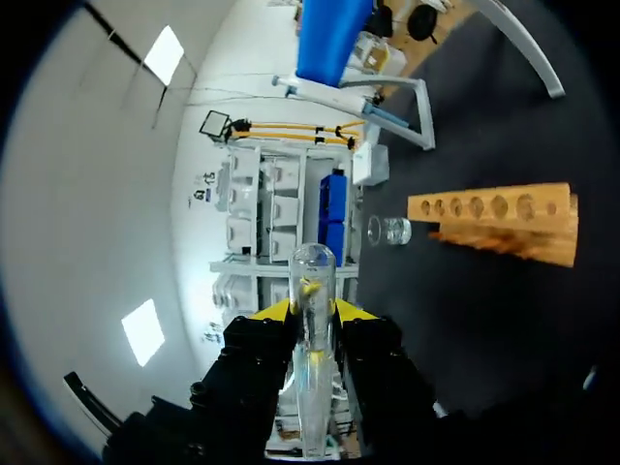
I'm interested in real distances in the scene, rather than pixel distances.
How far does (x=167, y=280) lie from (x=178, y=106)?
2301 millimetres

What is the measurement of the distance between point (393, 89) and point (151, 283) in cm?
352.9

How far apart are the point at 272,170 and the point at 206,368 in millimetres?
3265

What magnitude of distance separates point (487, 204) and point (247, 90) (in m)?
2.900

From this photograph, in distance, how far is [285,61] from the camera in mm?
2182

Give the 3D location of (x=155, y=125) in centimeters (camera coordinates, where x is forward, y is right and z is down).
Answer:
(155.6, -177.6, -112.8)

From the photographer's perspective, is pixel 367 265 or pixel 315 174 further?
pixel 315 174

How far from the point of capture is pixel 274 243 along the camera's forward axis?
178.0cm

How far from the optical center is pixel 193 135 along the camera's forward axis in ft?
7.039

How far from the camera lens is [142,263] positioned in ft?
5.285

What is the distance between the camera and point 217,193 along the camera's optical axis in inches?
88.48

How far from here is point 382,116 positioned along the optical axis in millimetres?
271

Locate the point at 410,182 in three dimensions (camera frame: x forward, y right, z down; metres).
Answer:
(0.419, 0.217, -0.099)

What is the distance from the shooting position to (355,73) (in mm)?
2241

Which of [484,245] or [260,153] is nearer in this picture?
[484,245]

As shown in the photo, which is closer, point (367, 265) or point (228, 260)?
point (367, 265)

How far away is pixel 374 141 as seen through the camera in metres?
0.521

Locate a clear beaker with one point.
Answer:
(389, 232)
